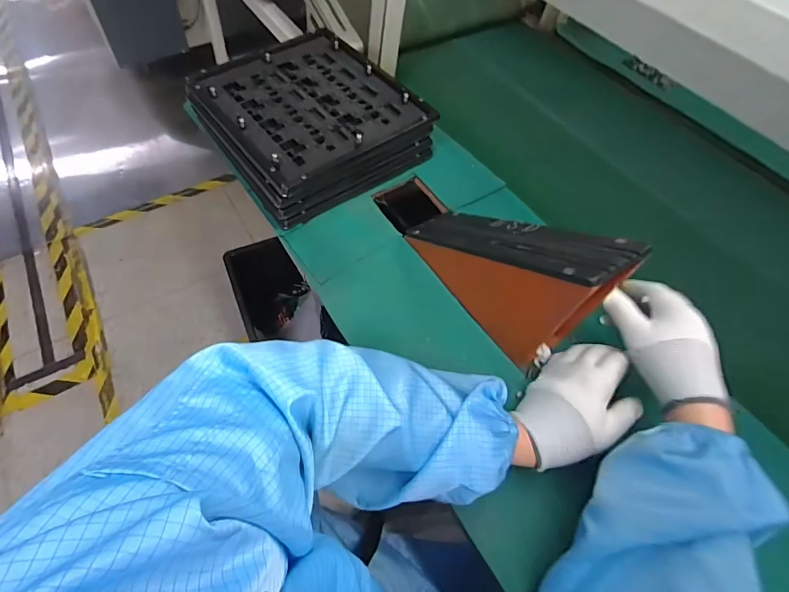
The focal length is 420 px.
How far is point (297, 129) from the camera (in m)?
0.619
